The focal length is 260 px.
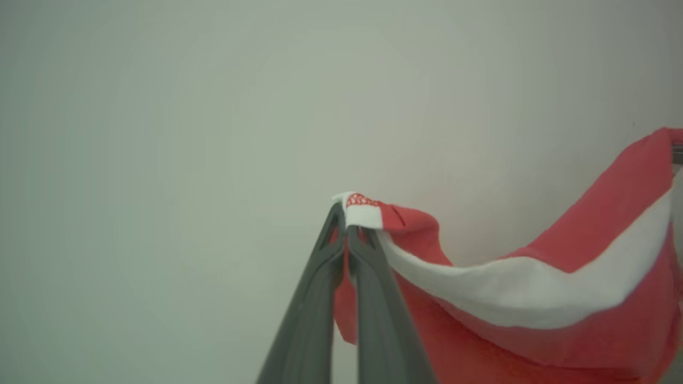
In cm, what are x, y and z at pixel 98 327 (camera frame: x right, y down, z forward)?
(-26.0, 13.4, 26.0)

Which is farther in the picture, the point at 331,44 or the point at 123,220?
the point at 331,44

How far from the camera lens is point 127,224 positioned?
0.29 m

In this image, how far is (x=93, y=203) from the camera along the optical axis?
276 millimetres

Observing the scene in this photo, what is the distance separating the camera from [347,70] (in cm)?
36.3

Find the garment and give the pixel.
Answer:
(533, 298)

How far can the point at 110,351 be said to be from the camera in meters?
0.27

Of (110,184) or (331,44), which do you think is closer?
(110,184)

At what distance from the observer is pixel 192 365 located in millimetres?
328

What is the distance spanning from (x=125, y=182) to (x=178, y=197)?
5.8 cm

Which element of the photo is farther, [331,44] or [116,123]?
[331,44]

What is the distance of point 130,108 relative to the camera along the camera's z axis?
0.29 m

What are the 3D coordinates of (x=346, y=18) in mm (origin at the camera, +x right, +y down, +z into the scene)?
(7, -257, 353)

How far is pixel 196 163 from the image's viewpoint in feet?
1.05

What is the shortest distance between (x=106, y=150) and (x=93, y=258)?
0.401 feet

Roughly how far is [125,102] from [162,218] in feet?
0.47

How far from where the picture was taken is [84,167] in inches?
10.86

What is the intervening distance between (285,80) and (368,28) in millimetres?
142
